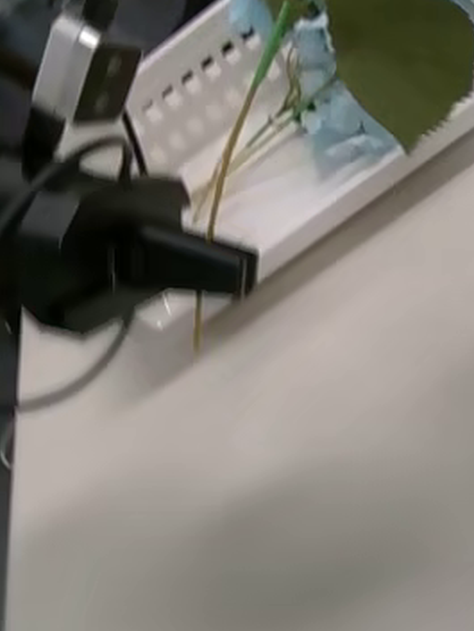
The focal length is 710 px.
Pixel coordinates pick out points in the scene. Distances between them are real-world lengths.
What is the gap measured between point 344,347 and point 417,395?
0.077 metres

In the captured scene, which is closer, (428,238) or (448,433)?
(448,433)

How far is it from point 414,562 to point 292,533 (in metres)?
0.087

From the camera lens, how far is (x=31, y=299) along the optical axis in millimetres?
325

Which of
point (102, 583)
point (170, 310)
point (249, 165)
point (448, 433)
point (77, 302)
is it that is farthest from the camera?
point (249, 165)

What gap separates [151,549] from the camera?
51.0 centimetres

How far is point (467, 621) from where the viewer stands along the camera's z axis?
0.361 metres

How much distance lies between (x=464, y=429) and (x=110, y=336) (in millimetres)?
371

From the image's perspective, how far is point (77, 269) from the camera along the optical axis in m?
0.320

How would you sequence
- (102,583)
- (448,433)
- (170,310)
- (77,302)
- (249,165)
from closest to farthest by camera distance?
(77,302) < (448,433) < (102,583) < (170,310) < (249,165)

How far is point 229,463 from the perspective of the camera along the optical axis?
514 millimetres

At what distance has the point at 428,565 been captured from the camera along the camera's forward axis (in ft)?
1.279

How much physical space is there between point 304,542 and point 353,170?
12.86 inches

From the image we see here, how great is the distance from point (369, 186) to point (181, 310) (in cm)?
18.1

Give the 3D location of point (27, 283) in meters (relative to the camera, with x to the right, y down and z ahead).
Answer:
(-0.092, -0.014, 0.320)

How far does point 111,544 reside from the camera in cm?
53.5

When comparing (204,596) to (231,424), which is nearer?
(204,596)

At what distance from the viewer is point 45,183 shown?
321mm

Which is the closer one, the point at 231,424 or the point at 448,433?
the point at 448,433

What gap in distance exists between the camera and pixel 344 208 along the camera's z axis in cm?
55.8

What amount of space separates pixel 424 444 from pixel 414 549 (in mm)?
68

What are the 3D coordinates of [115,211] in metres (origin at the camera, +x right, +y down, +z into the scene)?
(-0.054, -0.047, 0.326)

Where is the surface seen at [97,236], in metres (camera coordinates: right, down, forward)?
(-0.062, -0.035, 0.322)
